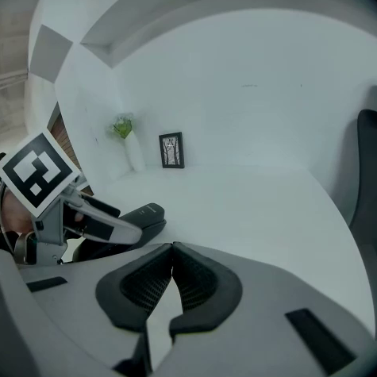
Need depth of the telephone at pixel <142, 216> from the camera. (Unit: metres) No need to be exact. 0.20 metres
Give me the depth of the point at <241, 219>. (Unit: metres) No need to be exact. 0.24 metres
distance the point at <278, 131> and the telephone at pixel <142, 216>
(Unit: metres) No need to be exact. 0.46 metres
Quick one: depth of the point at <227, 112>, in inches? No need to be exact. 14 inches
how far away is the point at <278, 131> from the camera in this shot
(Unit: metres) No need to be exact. 0.32 metres
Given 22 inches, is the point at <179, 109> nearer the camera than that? yes
